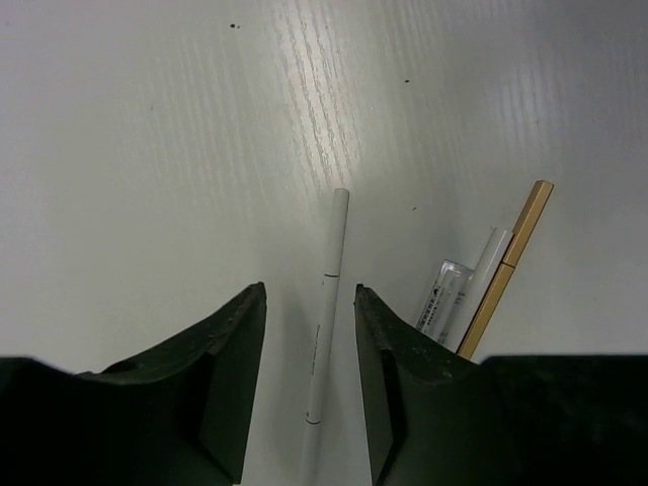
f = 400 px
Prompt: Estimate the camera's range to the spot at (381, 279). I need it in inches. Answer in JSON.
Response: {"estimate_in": 7.3}

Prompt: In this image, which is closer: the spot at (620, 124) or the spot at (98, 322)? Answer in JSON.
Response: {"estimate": "spot at (620, 124)"}

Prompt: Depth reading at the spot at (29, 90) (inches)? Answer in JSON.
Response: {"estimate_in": 7.4}

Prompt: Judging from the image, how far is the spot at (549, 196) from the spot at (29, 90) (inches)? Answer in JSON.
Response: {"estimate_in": 9.7}

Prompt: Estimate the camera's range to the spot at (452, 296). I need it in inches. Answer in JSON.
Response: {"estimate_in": 7.2}

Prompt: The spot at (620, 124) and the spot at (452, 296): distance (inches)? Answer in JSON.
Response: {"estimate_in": 4.1}

